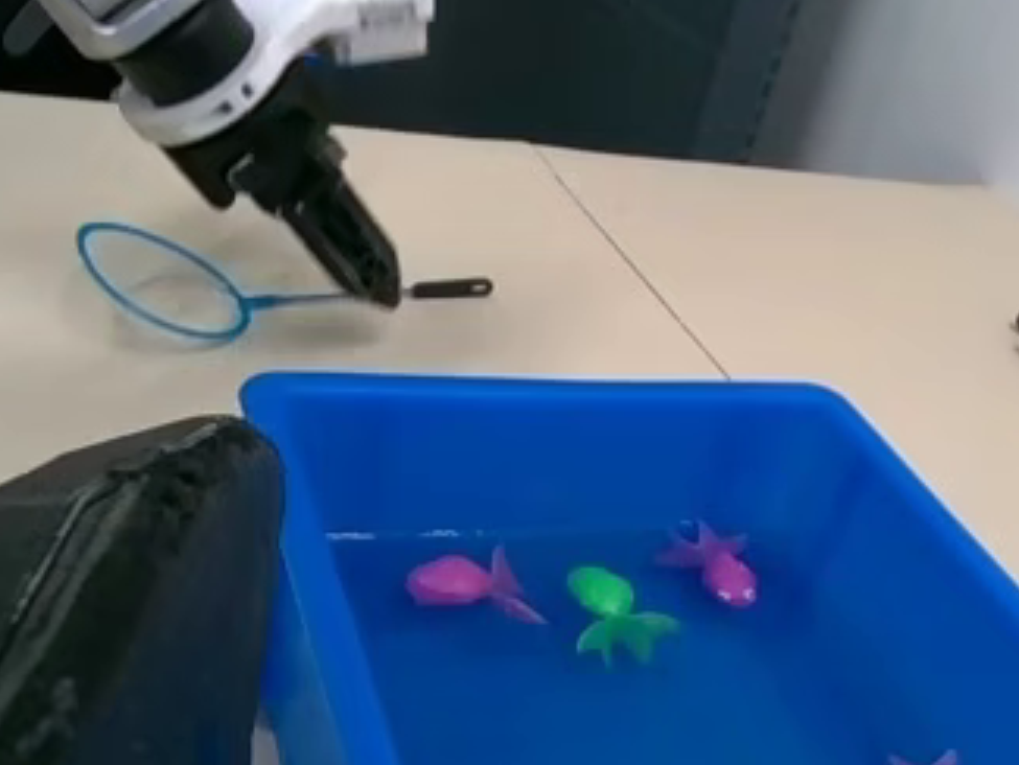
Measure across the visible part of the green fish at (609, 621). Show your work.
Physical size: about 3.3 cm
Opposite edges: (567, 587), (650, 655)
Apparent size = sqrt((650 - 567)^2 + (655 - 587)^2) = 107 px
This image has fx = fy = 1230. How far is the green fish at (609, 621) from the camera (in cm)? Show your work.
Distance = focal length * physical size / apparent size = 1230 * 3.3 / 107 = 37.9 cm
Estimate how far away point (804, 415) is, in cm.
39.5
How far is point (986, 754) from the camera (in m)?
0.336
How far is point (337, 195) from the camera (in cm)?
45.4
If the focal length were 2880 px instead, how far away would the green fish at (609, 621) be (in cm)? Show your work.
Distance = focal length * physical size / apparent size = 2880 * 3.3 / 107 = 88.8 cm
